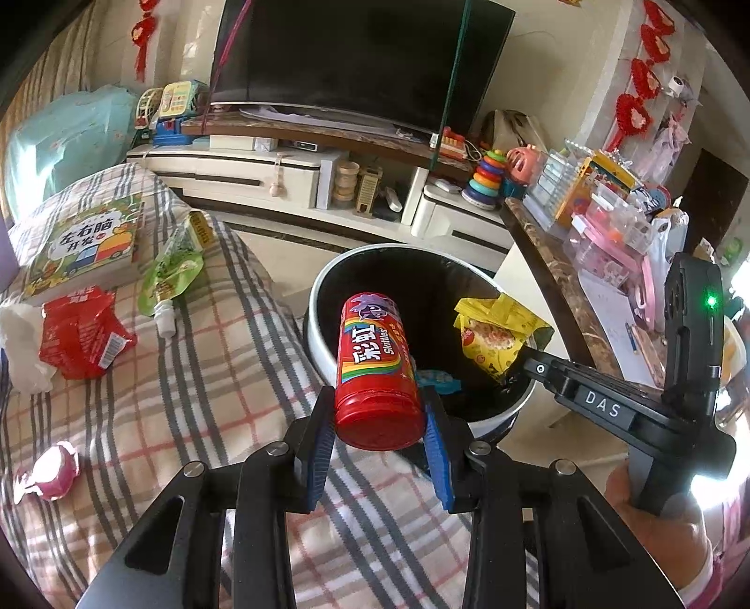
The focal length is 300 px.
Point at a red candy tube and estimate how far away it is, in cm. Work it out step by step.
Position in the image: (375, 366)
Edges: (336, 372), (415, 370)
Size in pixels = sqrt((415 - 336)^2 + (372 - 370)^2) = 79 px
Real size: about 3.1 cm
Depth = focal length * real size / size in pixels = 300 * 3.1 / 79 = 11.8 cm
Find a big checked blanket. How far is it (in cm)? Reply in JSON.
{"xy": [201, 374], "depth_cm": 17.1}
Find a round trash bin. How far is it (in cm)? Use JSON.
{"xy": [324, 361], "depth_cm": 18.4}
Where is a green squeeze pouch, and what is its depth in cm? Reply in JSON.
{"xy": [171, 276], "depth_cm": 19.6}
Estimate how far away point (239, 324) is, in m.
0.20
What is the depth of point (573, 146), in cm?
56.1
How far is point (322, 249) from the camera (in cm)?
115.9
